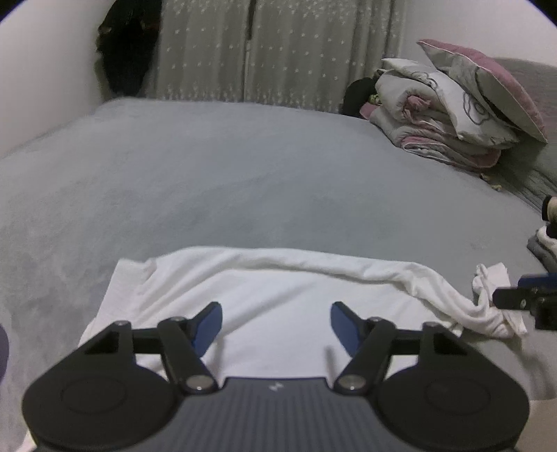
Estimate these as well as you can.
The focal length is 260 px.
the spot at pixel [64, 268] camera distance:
0.19 metres
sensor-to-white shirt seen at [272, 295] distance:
0.21 metres
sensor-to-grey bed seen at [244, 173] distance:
0.41 metres
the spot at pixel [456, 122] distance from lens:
0.64 metres
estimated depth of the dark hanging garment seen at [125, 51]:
1.38 metres
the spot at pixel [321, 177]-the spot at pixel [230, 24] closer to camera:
the spot at pixel [321, 177]
